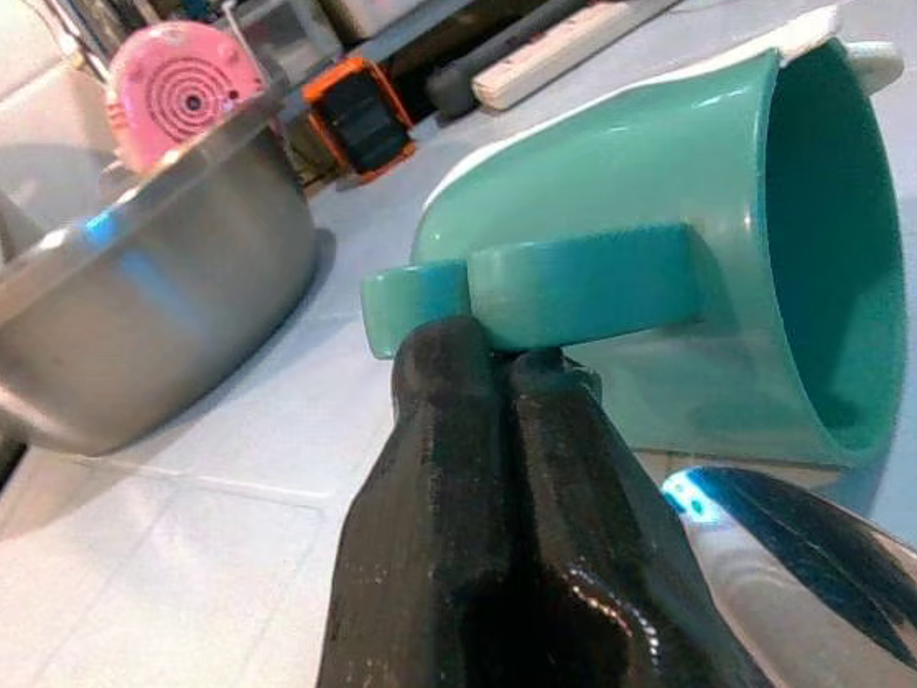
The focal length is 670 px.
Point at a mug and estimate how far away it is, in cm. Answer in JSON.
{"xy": [692, 231], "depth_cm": 10.3}
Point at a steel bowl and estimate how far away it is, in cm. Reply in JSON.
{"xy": [102, 303], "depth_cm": 31.5}
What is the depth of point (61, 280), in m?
0.299
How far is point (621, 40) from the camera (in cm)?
48.3
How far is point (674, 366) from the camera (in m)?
0.114
